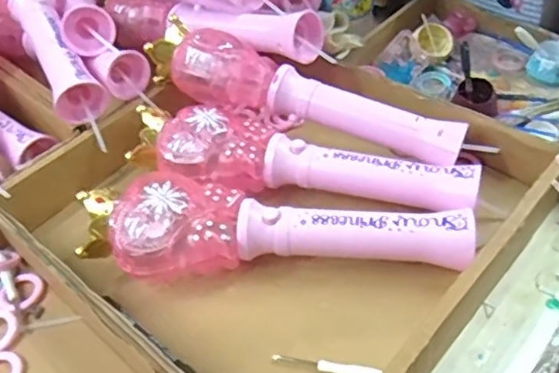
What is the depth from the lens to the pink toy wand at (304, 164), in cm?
53.6
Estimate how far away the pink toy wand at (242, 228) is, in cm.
48.8
